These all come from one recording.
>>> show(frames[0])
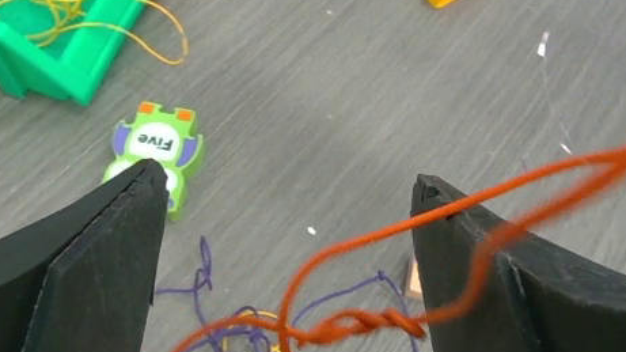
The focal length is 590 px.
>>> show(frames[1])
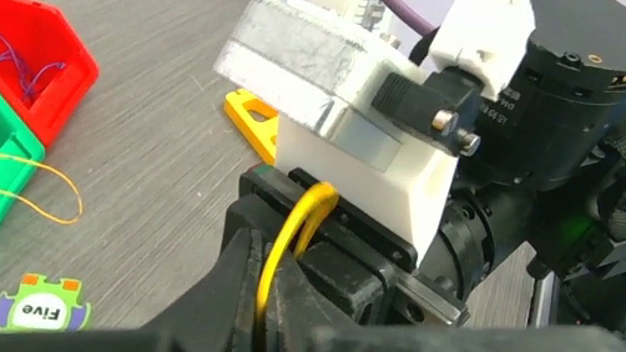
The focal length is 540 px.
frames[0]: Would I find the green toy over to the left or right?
left

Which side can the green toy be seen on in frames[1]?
left

